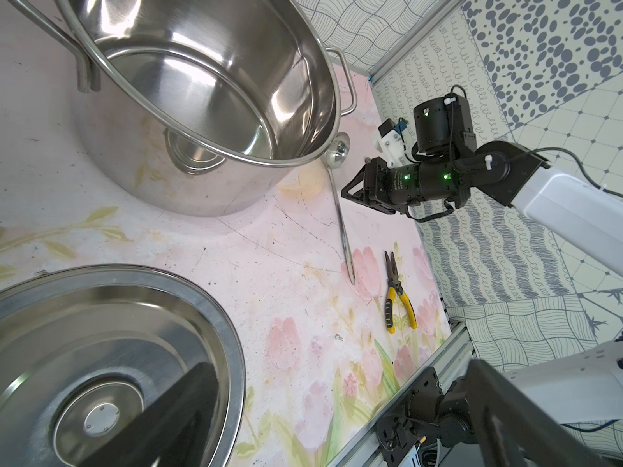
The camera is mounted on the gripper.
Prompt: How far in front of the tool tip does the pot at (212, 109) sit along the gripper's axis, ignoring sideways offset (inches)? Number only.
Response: 14.8

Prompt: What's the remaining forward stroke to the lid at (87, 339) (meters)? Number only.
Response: 0.109

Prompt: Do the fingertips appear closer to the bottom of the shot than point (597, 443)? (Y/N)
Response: N

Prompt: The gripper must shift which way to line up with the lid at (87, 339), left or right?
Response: left

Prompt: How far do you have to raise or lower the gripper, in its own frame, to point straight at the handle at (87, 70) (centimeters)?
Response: up 9.8

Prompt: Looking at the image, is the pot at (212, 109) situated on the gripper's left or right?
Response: left

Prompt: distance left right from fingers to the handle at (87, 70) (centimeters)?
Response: left 18.8

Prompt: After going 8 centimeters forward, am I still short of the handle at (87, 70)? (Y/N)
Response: Y

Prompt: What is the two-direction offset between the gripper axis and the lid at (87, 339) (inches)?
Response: left 9.2, then down 4.2

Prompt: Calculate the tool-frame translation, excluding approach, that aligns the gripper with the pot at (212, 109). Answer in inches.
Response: left 7.8, then up 2.3

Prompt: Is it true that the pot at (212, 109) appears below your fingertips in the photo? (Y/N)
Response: N

